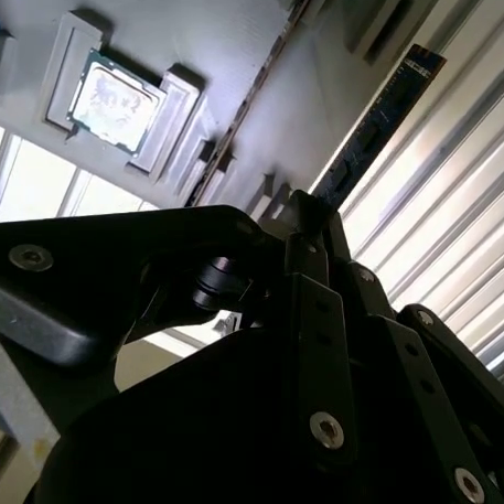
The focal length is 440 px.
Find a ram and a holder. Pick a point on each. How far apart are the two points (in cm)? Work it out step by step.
Ram: pixel (377, 130), depth: about 13.8 cm
Holder: pixel (175, 111), depth: about 20.9 cm
Offset in the image plane: about 8.7 cm
Depth offset = 20.9 - 13.8 = 7.1 cm
Straight-line distance = sqrt(offset in the image plane^2 + depth offset^2) = sqrt(8.7^2 + 7.1^2) = 11.2 cm
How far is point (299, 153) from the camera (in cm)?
23.0
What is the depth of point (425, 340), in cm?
10.8
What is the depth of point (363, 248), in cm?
26.6
